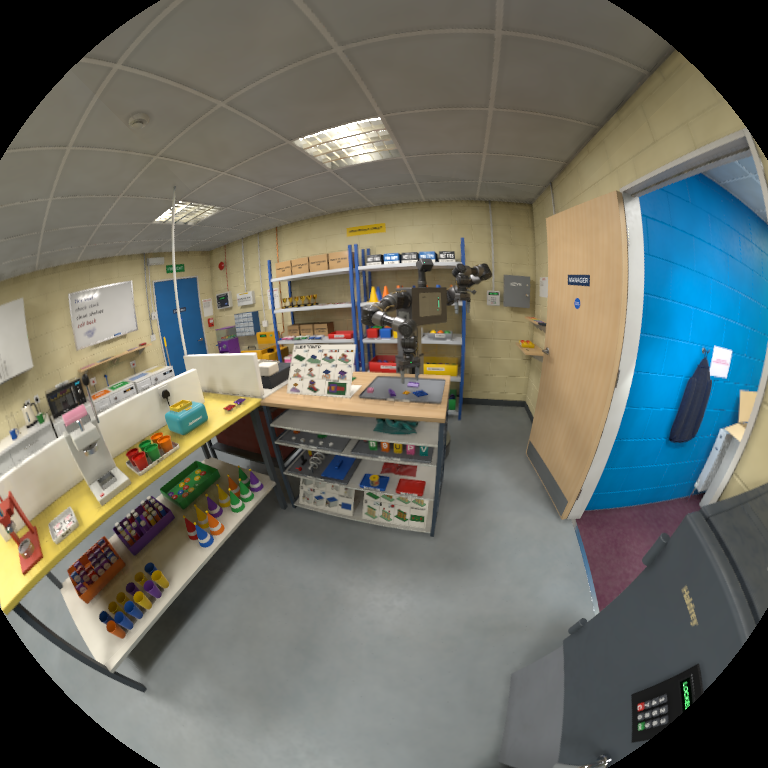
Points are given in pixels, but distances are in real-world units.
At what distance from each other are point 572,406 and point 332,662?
1992mm

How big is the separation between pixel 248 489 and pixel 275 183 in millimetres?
2408

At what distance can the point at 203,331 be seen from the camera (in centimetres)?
371.8

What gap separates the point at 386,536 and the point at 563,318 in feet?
6.16

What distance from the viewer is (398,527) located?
1539mm

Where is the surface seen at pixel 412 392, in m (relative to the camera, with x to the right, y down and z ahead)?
(0.155, 0.046, 1.454)

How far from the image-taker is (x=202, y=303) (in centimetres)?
361.4

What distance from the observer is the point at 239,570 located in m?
1.20

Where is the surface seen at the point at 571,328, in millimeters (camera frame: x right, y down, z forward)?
(1226, -363, 1429)

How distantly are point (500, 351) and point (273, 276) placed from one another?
10.524 feet

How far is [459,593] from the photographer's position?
1087mm

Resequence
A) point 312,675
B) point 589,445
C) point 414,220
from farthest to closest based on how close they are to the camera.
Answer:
1. point 414,220
2. point 589,445
3. point 312,675

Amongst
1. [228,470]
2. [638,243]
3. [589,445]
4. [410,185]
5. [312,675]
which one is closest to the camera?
[312,675]

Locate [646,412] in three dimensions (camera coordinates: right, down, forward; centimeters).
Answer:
(163.5, 17.7, 108.9)

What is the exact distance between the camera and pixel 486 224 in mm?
2486

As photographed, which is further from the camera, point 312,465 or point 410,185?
point 410,185

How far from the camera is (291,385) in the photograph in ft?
5.08

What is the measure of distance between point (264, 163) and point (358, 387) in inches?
69.54

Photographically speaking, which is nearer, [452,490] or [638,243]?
[638,243]

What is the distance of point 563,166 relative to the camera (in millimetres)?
1223

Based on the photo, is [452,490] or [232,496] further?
[452,490]

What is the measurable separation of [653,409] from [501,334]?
1.99 meters

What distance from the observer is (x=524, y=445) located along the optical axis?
2338mm
